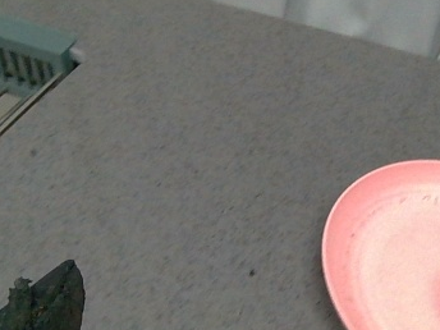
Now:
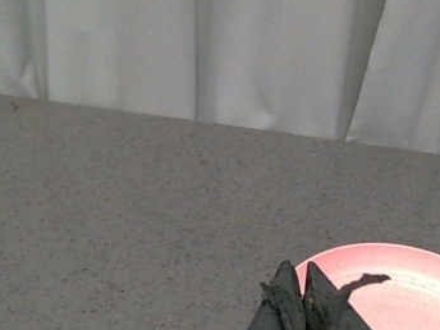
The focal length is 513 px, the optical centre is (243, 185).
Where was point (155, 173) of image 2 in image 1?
[238, 66]
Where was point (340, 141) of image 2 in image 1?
[432, 59]
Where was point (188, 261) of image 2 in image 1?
[262, 154]
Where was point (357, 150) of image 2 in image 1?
out of view
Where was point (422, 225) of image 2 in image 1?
out of view
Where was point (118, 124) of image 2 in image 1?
[206, 14]
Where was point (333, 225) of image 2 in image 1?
[411, 141]
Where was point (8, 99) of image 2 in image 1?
out of view
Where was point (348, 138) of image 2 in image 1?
out of view
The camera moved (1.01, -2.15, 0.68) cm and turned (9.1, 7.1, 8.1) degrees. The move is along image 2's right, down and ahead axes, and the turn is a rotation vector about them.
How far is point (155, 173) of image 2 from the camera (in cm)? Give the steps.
Match in image 1: (238, 66)
Lens distortion: small
With the camera's turn undone = (238, 66) rotated by (-9.1, -7.1, -8.1) degrees = (164, 155)
Shift in y = 155 - 173 = -18 px
Pixels from centre = 155 - 185 = -30 px
Depth = (focal length * move down - pixels from centre * move ahead) / shift = (513 * (-2.15) - (-30) * 0.68) / (-18) = (-1102.95 - (-20.4)) / (-18) = -1082.55 / (-18) = 60.1 cm
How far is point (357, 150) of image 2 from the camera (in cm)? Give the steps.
Match in image 1: out of view, so can't triangulate
Estimated depth: about 65.7 cm
